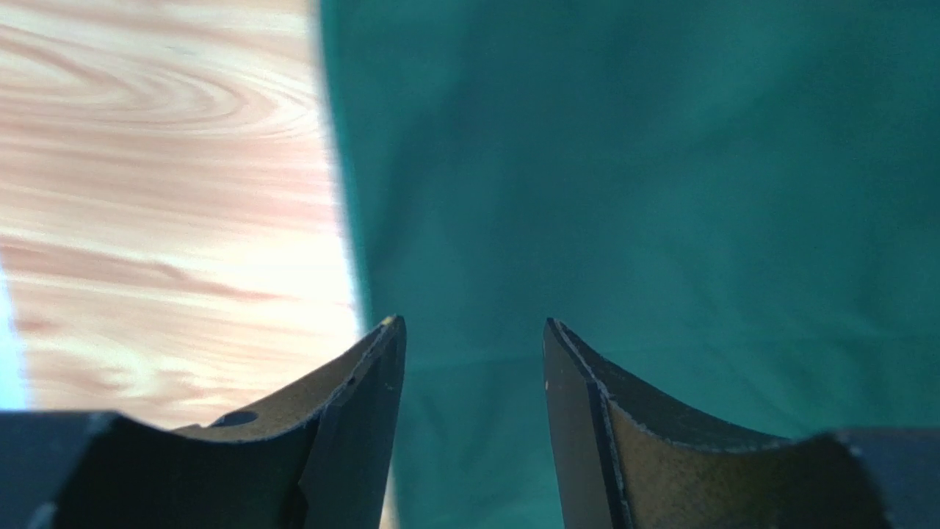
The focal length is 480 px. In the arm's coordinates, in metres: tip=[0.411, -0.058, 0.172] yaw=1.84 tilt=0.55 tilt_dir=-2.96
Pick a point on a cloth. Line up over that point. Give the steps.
Cloth: pixel (641, 170)
Spot straight below the gripper: (462, 215)
Error right in the image: about 0.112 m
Error up in the image: about 0.029 m
Image right, in the arm's axes = (cos(yaw), sin(yaw)) = (cos(1.84), sin(1.84)) = (-0.266, 0.964)
Image up, in the arm's axes = (-sin(yaw), cos(yaw)) = (-0.964, -0.266)
Move = error right * image right + error up * image up = 0.112 * (-0.266, 0.964) + 0.029 * (-0.964, -0.266) = (-0.058, 0.100) m
Goal = tip + move = (0.411, -0.058) + (-0.058, 0.100) = (0.353, 0.042) m
Length of the move = sqrt((-0.058)^2 + 0.100^2) = 0.116 m
Lined up already (within 0.02 m)? 0.116 >= 0.02, so no
